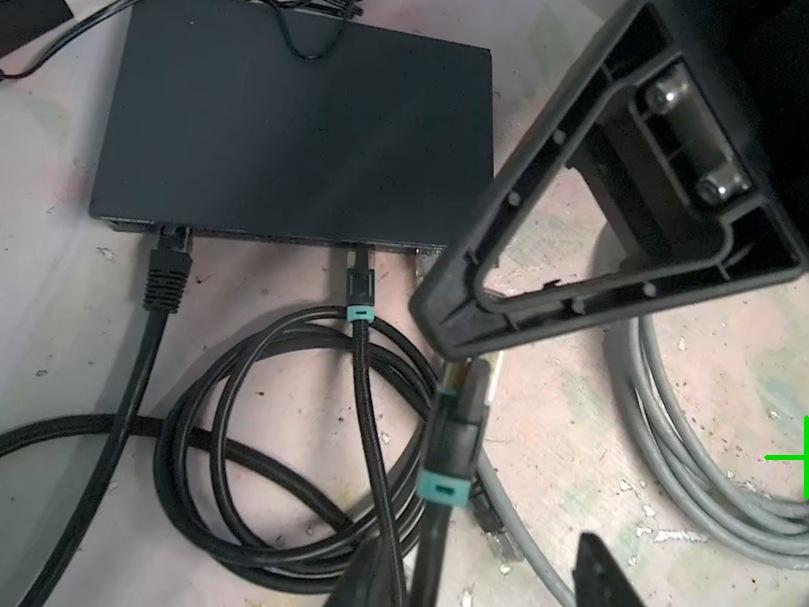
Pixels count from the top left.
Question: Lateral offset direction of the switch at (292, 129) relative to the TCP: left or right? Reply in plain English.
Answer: Left, judging by the image.

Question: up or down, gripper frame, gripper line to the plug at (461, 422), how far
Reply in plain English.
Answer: 1.2 cm up in the tool frame.

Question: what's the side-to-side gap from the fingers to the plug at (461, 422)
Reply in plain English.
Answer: That's 0.3 cm to the left.

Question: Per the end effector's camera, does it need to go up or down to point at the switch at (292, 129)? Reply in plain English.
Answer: Should be up.

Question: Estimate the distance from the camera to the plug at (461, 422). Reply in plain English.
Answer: Somewhere near 10.5 cm.

